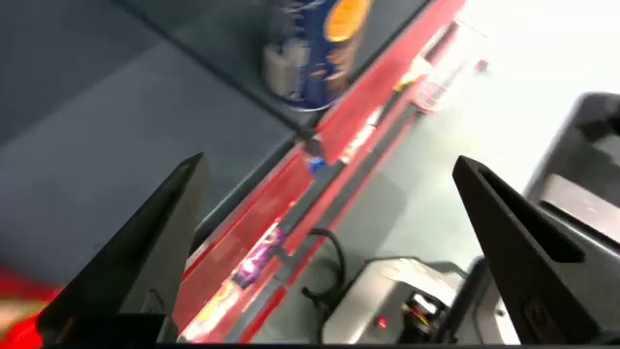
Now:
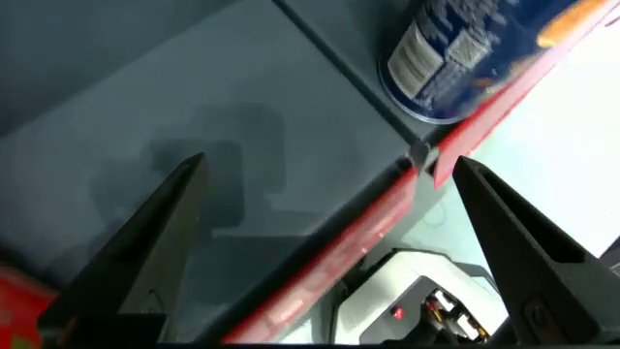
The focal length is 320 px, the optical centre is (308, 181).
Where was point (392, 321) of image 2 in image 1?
[378, 332]
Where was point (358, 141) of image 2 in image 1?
[253, 133]
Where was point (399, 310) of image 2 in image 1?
[382, 320]
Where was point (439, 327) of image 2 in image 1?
[426, 330]
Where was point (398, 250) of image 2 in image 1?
[371, 261]
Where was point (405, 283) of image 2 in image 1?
[382, 292]
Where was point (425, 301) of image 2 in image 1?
[406, 307]
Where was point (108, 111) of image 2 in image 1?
[53, 140]
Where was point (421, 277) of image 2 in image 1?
[397, 283]
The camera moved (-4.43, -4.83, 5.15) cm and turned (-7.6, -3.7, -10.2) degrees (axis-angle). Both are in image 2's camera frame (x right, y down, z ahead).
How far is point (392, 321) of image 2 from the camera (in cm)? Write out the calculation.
Match in image 1: (378, 332)
Lens distortion: small
Without the rotation = (378, 332) rotated by (7.6, 3.7, 10.2) degrees = (372, 296)
Disparity in y = 296 - 321 = -25 px
Pixels from centre = 296 - 181 = 115 px
Depth = (focal length · move down - pixels from centre · move ahead) / disparity = (320 · (-4.83) - 115 · 5.15) / (-25) = (-1545.6 - 592.25) / (-25) = -2137.85 / (-25) = 85.5 cm
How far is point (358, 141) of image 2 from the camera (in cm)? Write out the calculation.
Match in image 1: (253, 133)
Lens distortion: small
Without the rotation = (253, 133) rotated by (7.6, 3.7, 10.2) degrees = (286, 82)
Disparity in x = 286 - 358 = -72 px
Pixels from centre = 286 - 308 = -22 px
Depth = (focal length · move right - pixels from centre · move ahead) / disparity = (320 · (-4.43) - (-22) · 5.15) / (-72) = (-1417.6 - (-113.3)) / (-72) = -1304.3 / (-72) = 18.1 cm
